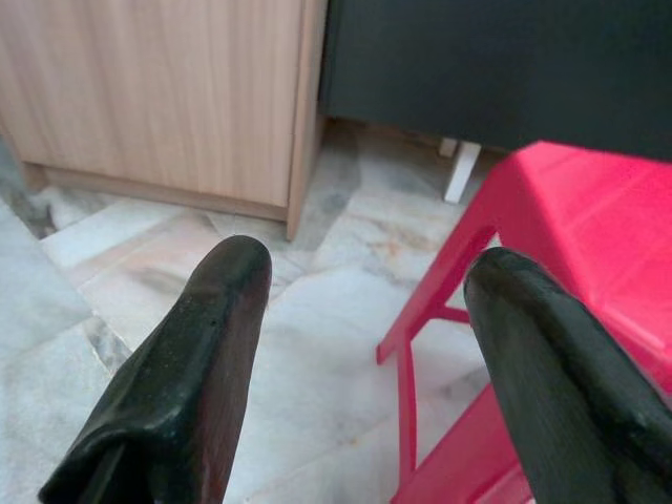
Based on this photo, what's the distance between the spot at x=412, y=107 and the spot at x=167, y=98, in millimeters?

It comes to 478 mm.

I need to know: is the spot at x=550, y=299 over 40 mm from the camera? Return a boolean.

True

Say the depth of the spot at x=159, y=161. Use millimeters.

Roughly 849 mm.

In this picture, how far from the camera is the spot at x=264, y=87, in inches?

It's 28.4 in away.

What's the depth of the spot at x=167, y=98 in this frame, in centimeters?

75.5 cm from the camera.

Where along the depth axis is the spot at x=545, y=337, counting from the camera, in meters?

Around 0.071 m.

